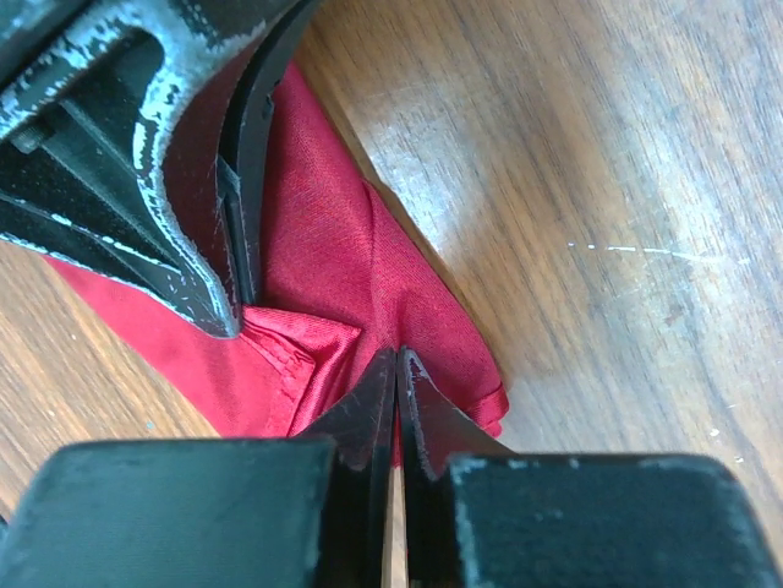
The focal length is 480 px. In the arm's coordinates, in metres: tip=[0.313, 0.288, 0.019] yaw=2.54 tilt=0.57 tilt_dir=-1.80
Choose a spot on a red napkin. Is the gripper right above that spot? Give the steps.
Red napkin: pixel (351, 290)
Where the gripper would land: (402, 348)
Gap right in the image ≈ -0.015 m
Gap up in the image ≈ 0.020 m
Image right, in the arm's axes = (cos(yaw), sin(yaw)) = (cos(2.54), sin(2.54)) = (-0.824, 0.566)
Image up, in the arm's axes = (-sin(yaw), cos(yaw)) = (-0.566, -0.824)
Move = gap right × image right + gap up × image up = -0.015 × (-0.824, 0.566) + 0.020 × (-0.566, -0.824) = (0.001, -0.025) m
Target = tip + move = (0.313, 0.288) + (0.001, -0.025) = (0.314, 0.263) m
Length of the move = √(0.001² + (-0.025)²) = 0.025 m
Lined up (within 0.02 m)? 0.025 ≥ 0.02, so no
